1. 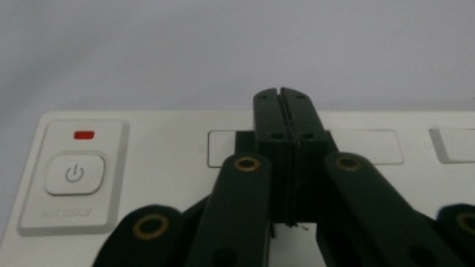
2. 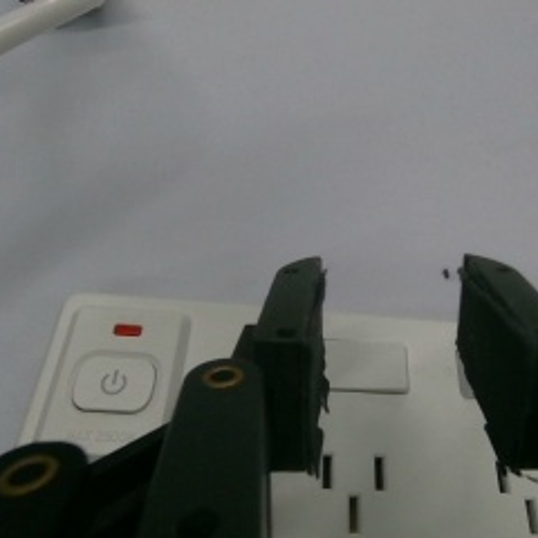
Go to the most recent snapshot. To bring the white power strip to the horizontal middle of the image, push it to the left.
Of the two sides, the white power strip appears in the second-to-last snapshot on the left.
